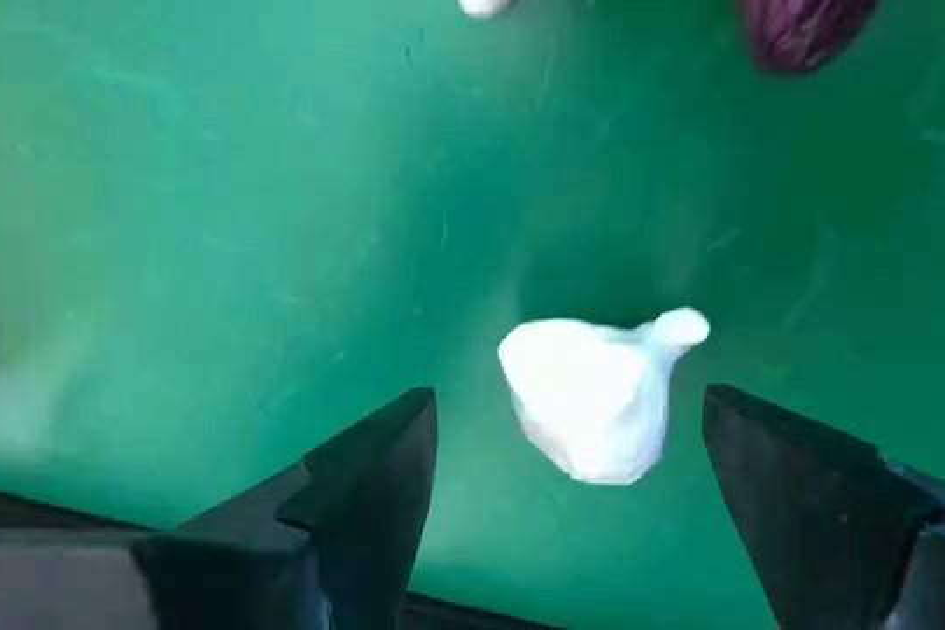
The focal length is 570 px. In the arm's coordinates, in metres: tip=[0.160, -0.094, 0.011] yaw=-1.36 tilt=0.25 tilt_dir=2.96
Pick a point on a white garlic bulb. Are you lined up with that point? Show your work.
White garlic bulb: pixel (599, 394)
Going straight down, the gripper lands at: (568, 419)
Offset right in the image ≈ 0.005 m
Offset up in the image ≈ 0.010 m
Image right, in the arm's axes = (cos(yaw), sin(yaw)) = (cos(-1.36), sin(-1.36)) = (0.209, -0.978)
Image up, in the arm's axes = (-sin(yaw), cos(yaw)) = (0.978, 0.209)
Move = offset right * image right + offset up * image up = 0.005 * (0.209, -0.978) + 0.010 * (0.978, 0.209) = (0.011, -0.003) m
New position = tip + move = (0.160, -0.094) + (0.011, -0.003) = (0.171, -0.097) m
Distance to move = sqrt(0.011^2 + (-0.003)^2) = 0.011 m
Lined up (within 0.02 m)? 0.011 < 0.02, so yes
